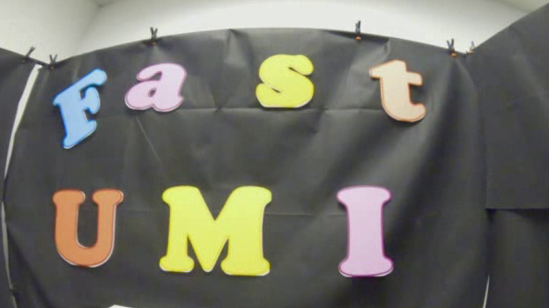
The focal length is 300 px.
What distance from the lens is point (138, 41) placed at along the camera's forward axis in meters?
1.07

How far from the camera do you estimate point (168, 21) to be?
111.4cm

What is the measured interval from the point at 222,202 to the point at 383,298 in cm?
59.2

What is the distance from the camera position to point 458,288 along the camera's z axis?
707mm

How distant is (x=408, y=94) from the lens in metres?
0.93

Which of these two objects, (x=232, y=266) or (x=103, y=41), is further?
(x=103, y=41)

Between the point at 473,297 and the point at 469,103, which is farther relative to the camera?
the point at 469,103

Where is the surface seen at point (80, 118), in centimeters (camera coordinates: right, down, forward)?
(-73.1, -21.1, 97.1)

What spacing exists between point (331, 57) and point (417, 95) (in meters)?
0.33

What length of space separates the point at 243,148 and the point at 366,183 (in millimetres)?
395

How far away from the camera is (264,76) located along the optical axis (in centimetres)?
98.6

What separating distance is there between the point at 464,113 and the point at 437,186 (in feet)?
1.08

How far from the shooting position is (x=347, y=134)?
90.0cm

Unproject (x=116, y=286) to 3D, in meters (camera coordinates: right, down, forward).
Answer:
(-0.528, 0.452, 0.778)

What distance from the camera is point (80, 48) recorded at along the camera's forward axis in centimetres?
105.1

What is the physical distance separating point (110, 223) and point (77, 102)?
583 mm

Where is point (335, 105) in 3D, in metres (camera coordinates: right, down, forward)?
(0.194, -0.185, 0.942)

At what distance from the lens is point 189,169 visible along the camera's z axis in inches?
35.96

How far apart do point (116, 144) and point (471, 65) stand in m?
1.33

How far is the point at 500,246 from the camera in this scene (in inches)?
27.29
